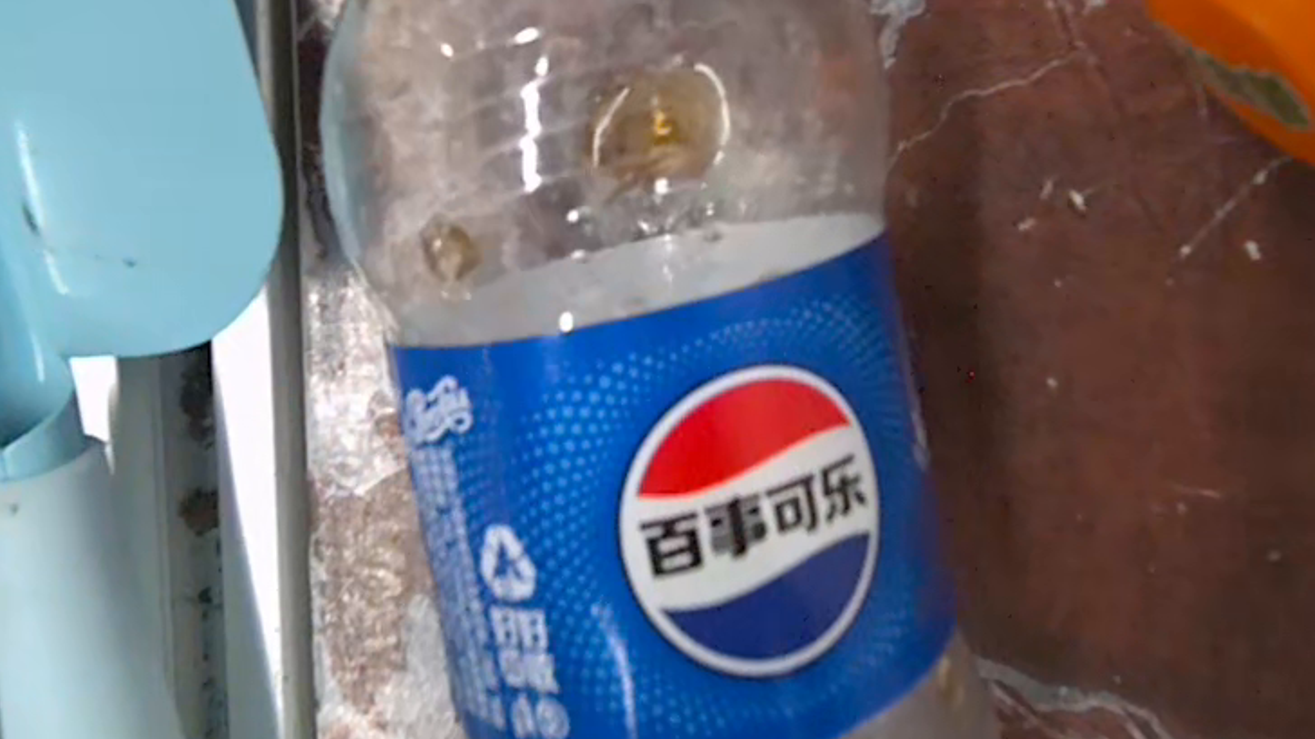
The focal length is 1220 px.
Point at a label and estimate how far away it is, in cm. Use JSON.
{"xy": [678, 512], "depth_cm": 11.4}
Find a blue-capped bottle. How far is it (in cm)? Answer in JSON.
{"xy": [606, 96], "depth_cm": 11.8}
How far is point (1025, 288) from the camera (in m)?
0.165
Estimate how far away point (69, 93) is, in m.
0.154
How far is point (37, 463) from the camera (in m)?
0.154
